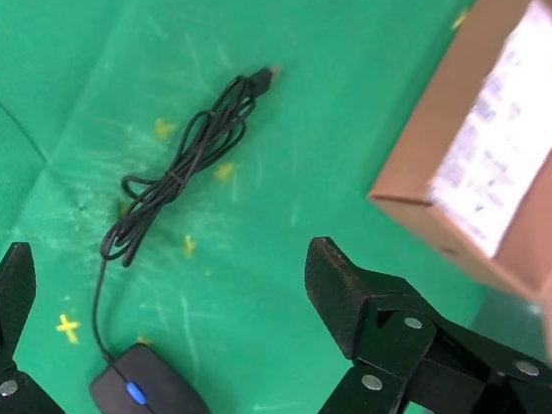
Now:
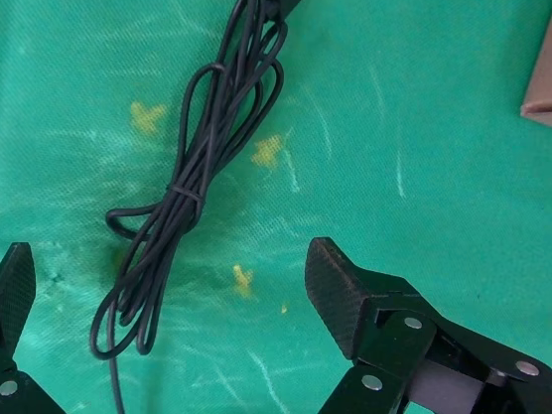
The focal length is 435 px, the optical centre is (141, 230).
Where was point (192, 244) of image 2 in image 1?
[167, 213]
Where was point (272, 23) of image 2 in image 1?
[248, 98]
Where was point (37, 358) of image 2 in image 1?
[51, 256]
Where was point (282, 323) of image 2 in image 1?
[205, 281]
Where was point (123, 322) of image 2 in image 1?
[114, 247]
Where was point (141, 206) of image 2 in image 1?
[145, 179]
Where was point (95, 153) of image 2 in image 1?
[128, 140]
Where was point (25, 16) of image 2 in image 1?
[113, 48]
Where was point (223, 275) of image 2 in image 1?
[179, 239]
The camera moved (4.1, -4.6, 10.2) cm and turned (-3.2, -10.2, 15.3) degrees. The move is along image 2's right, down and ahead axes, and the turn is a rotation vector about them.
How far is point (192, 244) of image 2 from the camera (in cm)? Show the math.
Match in image 1: (167, 213)
Lens distortion: small
With the camera's turn undone = (167, 213) rotated by (3.2, 10.2, -15.3) degrees = (237, 171)
Shift in y = 171 - 244 = -73 px
Pixels from centre = 171 - 230 = -59 px
Depth = (focal length * move down - pixels from centre * move ahead) / shift = (435 * (-4.6) - (-59) * 10.2) / (-73) = (-2001 - (-601.8)) / (-73) = -1399.2 / (-73) = 19.2 cm
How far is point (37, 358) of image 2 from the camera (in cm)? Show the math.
Match in image 1: (51, 256)
Lens distortion: small
With the camera's turn undone = (51, 256) rotated by (3.2, 10.2, -15.3) degrees = (136, 244)
Shift in y = 244 - 358 = -114 px
Pixels from centre = 244 - 230 = 14 px
Depth = (focal length * move down - pixels from centre * move ahead) / shift = (435 * (-4.6) - 14 * 10.2) / (-114) = (-2001 - 142.8) / (-114) = -2143.8 / (-114) = 18.8 cm
